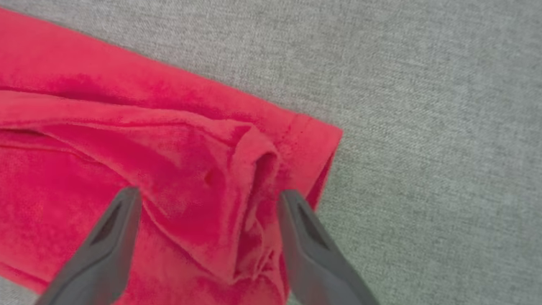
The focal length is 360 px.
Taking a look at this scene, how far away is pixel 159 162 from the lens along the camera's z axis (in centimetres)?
12.5

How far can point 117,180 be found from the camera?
131 mm

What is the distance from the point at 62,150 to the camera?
130 mm

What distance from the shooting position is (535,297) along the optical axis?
0.144 metres

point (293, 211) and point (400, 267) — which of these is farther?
point (400, 267)

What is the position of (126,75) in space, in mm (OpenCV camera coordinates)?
(-56, -30, 130)

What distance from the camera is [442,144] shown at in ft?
0.476

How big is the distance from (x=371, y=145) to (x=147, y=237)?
0.091 meters

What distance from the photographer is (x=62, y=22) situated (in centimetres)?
14.0

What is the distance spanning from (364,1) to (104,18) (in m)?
0.108

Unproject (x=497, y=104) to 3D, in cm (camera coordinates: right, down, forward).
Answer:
(8.3, -1.8, 14.8)

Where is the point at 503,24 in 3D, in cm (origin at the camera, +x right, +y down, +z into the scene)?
(8.9, -4.9, 15.1)

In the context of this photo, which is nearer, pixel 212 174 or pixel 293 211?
pixel 293 211

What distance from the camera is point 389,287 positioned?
142mm

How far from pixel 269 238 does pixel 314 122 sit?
0.045 m

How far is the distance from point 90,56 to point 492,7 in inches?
6.27

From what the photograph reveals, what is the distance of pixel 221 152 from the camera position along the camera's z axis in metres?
0.123

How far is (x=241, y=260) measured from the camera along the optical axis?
125 mm

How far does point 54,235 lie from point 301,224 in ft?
0.318

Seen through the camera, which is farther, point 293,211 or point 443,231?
point 443,231

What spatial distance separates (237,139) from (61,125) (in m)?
0.069
